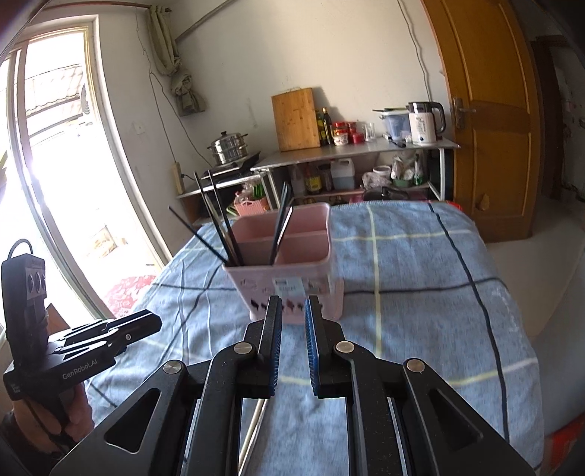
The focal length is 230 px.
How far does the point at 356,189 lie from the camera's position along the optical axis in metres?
1.526

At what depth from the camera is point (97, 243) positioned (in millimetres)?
2949

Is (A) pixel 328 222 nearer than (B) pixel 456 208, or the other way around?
(A) pixel 328 222

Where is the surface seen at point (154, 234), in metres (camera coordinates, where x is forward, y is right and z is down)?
(1.412, -0.977, -0.032)

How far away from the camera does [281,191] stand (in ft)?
4.805

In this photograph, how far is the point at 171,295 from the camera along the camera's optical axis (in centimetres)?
45.5

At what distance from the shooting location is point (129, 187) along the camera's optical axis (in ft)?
3.994

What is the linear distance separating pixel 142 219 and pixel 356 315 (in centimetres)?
153.2

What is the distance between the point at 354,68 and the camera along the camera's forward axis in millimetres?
1204

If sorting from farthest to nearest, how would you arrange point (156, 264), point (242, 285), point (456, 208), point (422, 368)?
point (156, 264) > point (456, 208) > point (242, 285) > point (422, 368)

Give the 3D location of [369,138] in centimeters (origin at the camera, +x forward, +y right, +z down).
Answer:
(135.2, 50.7, -65.6)

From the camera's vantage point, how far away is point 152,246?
1420 millimetres

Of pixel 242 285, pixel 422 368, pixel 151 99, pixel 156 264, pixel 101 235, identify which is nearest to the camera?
pixel 422 368

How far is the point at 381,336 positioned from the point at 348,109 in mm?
1539

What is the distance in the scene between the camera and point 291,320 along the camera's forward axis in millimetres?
326

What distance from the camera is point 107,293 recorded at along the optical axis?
192.9cm

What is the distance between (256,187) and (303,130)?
521 mm

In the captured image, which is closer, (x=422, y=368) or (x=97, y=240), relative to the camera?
(x=422, y=368)

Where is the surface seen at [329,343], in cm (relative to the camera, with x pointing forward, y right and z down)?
(8.2, 1.5, 4.1)

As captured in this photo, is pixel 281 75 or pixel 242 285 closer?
pixel 242 285

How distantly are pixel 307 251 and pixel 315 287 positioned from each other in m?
0.049

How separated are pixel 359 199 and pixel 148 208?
1.422 metres

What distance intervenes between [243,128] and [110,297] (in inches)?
86.25
